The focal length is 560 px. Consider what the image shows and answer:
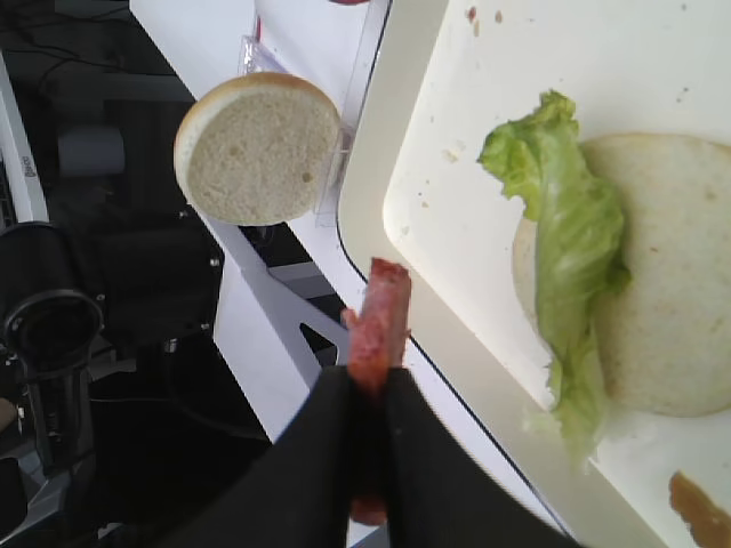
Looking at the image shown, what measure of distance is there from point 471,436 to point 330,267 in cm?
14.7

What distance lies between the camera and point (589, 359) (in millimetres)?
174

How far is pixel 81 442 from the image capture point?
0.512m

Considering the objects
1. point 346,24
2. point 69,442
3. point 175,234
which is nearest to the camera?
point 346,24

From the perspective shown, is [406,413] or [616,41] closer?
[406,413]

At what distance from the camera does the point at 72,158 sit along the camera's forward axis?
9.250ft

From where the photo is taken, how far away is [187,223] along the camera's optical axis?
0.464 meters

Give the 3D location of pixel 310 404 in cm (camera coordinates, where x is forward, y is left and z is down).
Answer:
(9.9, 1.0, 2.6)

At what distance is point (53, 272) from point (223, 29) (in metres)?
0.228

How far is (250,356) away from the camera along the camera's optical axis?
19.01 inches

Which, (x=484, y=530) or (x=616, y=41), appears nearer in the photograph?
(x=484, y=530)

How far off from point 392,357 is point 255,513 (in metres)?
0.053

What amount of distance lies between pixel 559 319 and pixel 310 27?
0.251 metres

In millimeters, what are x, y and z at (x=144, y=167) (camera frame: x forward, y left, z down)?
(2811, 1123, -449)

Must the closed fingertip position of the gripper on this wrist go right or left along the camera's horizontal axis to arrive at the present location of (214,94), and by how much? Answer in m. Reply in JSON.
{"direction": "left", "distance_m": 0.074}

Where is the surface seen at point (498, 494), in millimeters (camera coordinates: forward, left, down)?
(73, -17, 31)

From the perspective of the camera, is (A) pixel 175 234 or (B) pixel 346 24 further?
(A) pixel 175 234

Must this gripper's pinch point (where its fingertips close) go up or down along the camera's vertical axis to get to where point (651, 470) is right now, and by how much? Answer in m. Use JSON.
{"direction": "down", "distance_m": 0.041}

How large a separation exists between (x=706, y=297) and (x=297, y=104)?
0.669 ft

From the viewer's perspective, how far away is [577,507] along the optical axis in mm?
205

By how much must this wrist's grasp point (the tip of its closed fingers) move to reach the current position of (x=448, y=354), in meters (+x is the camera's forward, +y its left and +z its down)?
(0.132, -0.036, 0.011)

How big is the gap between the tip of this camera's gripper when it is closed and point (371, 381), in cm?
1.2

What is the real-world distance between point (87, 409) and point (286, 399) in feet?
0.585

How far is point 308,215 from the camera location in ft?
1.243

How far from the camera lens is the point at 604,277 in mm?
169

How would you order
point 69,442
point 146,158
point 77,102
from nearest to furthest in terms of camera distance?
1. point 69,442
2. point 77,102
3. point 146,158

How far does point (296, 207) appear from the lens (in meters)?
0.330
